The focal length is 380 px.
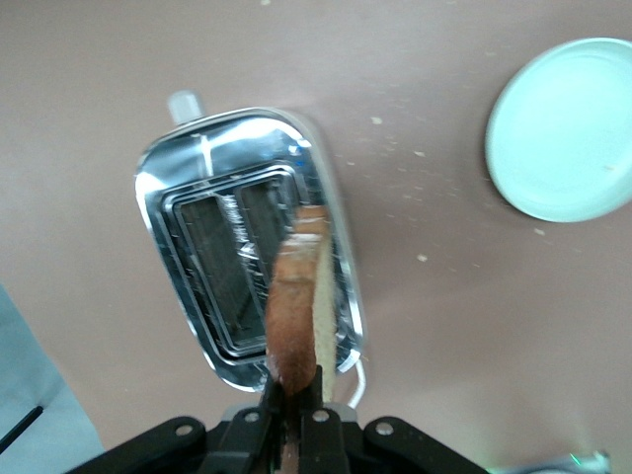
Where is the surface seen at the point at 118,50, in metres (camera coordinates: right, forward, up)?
(-0.231, 0.437, 0.220)

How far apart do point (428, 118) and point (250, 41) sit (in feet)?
0.727

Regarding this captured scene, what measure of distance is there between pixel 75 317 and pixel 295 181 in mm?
452

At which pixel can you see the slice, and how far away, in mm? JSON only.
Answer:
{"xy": [293, 307], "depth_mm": 140}

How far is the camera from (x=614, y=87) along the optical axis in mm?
421

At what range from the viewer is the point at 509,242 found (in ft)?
1.606

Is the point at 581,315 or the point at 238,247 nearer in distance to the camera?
the point at 238,247

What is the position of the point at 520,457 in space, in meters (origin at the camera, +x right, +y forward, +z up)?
(0.319, 0.599, -0.342)

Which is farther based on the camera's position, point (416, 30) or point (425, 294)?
point (425, 294)

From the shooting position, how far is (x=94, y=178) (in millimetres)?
485

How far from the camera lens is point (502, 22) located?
0.412 m

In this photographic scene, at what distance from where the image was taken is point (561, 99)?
429mm

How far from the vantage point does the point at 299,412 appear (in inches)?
4.96

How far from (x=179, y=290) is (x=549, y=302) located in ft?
1.549

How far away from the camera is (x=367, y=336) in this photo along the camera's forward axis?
540 millimetres

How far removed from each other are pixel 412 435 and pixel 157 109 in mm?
465

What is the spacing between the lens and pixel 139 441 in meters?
0.104

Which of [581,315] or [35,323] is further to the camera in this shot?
[35,323]
